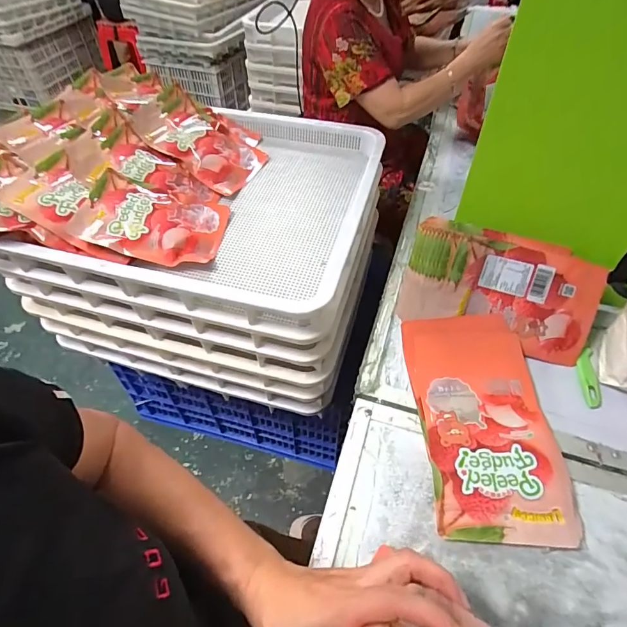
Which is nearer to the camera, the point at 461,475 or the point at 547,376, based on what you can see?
the point at 461,475

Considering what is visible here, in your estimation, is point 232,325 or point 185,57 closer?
point 232,325

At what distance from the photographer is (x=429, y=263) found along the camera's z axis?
62.1 centimetres

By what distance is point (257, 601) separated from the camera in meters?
0.327

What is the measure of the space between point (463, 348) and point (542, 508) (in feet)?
0.725

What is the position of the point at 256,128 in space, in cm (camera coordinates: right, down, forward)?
(-12.3, -40.2, 85.7)

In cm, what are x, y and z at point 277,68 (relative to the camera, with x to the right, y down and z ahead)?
(-11.7, -80.1, 128.3)

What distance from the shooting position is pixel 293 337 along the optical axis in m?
0.591

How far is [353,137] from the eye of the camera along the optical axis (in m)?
0.819

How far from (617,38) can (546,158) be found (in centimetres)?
17.3

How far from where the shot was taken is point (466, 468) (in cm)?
50.9

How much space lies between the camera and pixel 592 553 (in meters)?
0.475

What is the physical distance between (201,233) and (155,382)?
0.564 m

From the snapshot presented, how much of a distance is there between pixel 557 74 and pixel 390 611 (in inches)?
24.11

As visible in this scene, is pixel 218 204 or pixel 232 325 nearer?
pixel 232 325

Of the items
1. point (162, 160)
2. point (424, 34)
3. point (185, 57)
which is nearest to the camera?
point (162, 160)

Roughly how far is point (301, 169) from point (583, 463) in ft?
2.198

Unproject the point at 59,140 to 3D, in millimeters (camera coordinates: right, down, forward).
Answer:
(-455, -310, 707)

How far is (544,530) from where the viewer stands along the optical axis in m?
0.476

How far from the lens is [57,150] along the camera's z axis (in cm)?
67.7

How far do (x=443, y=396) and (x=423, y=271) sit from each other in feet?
0.618

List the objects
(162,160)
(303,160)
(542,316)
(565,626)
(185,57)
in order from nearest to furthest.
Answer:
(565,626), (542,316), (162,160), (303,160), (185,57)

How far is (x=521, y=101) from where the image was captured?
54.4 centimetres
